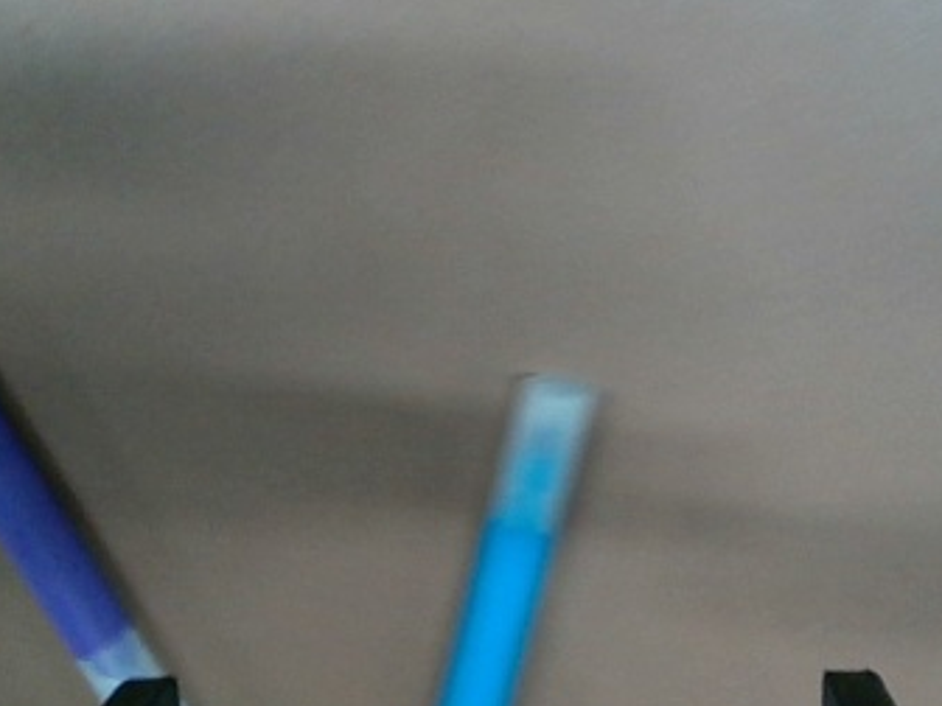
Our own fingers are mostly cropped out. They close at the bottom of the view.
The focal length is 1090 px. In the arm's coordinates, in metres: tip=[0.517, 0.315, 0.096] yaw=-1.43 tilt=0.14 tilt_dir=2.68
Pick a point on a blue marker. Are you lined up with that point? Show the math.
Blue marker: pixel (553, 407)
Where the gripper would land: (557, 459)
Offset right in the picture ≈ -0.001 m
Offset up in the picture ≈ 0.012 m
Picture right, in the arm's axes = (cos(yaw), sin(yaw)) = (cos(-1.43), sin(-1.43)) = (0.140, -0.990)
Picture up, in the arm's axes = (-sin(yaw), cos(yaw)) = (0.990, 0.140)
Move = offset right · picture right + offset up · picture up = -0.001 · (0.140, -0.990) + 0.012 · (0.990, 0.140) = (0.012, 0.003) m
Goal = tip + move = (0.517, 0.315) + (0.012, 0.003) = (0.529, 0.318) m
Length of the move = √(0.012² + 0.003²) = 0.012 m
Lined up (within 0.02 m)? 0.012 < 0.02, so yes
